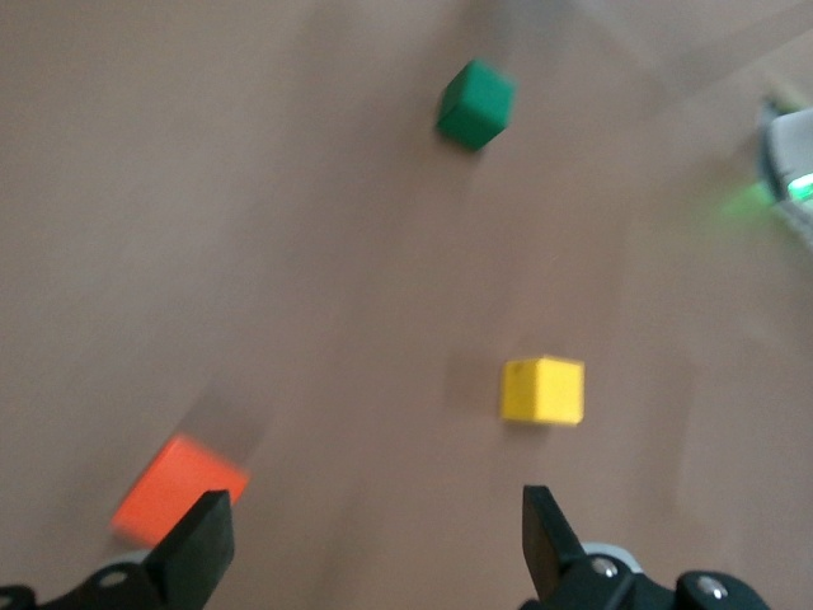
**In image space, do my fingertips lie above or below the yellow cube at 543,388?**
Below

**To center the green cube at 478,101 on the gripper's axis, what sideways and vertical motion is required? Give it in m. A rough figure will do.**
0.07 meters to the right / 0.22 meters up

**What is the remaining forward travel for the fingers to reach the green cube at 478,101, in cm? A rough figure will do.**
29 centimeters

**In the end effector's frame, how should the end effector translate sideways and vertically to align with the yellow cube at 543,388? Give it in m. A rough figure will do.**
0.12 meters to the right / 0.02 meters down

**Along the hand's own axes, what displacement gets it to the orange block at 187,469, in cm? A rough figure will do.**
12 centimeters to the left / 4 centimeters down / 11 centimeters forward

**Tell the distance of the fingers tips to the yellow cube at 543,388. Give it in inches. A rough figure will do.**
11 inches

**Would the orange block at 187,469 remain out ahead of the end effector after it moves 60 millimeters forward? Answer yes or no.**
Yes

